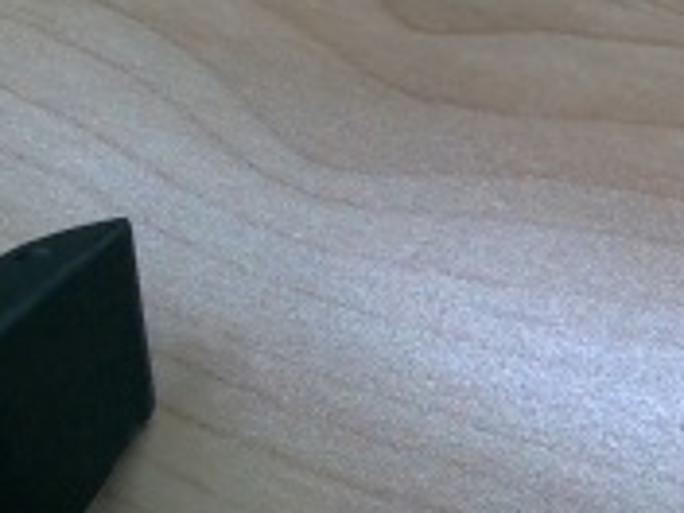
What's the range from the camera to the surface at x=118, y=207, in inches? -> ~5.9 inches
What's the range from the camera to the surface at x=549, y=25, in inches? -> ~6.0 inches
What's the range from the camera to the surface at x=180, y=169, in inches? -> ~5.9 inches
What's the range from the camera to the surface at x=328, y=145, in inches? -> ~5.8 inches
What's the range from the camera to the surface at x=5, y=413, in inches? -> ~3.0 inches
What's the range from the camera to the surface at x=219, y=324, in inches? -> ~5.4 inches
